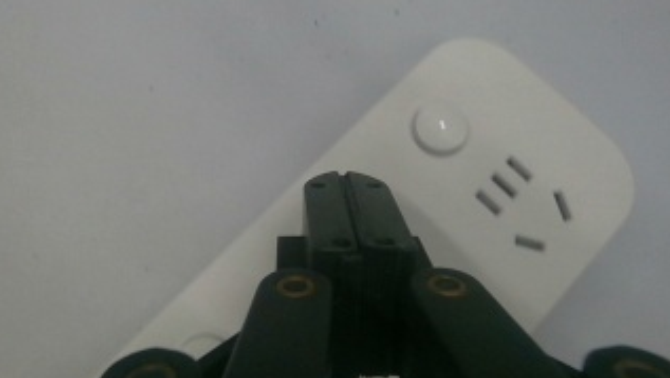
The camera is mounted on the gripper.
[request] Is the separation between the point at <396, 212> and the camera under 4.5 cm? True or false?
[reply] False
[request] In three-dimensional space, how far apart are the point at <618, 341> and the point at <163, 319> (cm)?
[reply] It's about 13.8 cm.
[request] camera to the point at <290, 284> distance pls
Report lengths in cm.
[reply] The camera is 7.2 cm from the point at <290, 284>.
